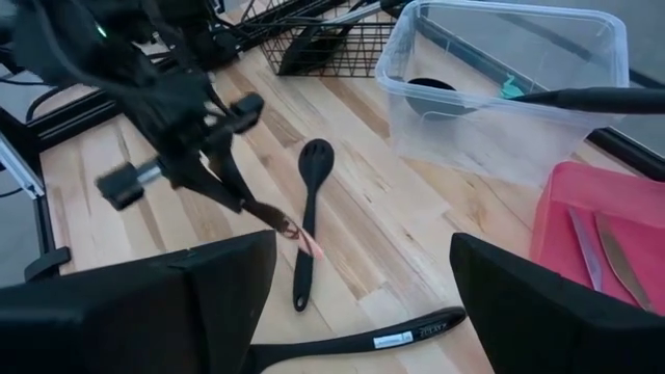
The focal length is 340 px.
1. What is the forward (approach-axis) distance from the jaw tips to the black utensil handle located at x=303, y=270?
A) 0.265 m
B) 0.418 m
A
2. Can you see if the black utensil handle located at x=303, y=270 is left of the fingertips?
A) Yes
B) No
A
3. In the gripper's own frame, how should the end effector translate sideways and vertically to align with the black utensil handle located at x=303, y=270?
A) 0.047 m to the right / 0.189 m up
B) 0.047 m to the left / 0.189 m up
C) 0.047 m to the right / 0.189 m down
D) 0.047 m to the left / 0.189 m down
D
